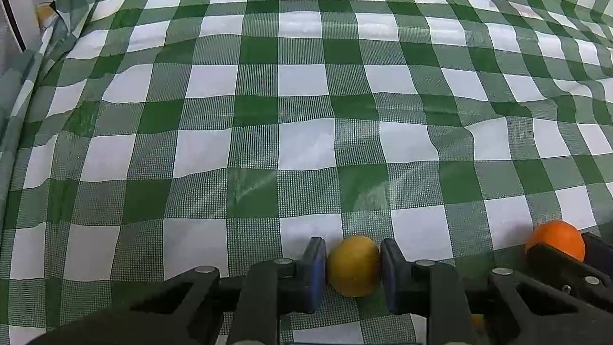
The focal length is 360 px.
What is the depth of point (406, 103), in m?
0.23
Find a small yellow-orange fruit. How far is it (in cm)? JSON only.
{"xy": [353, 265], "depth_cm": 14.2}
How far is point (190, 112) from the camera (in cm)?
19.8
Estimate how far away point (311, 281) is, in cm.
10.4
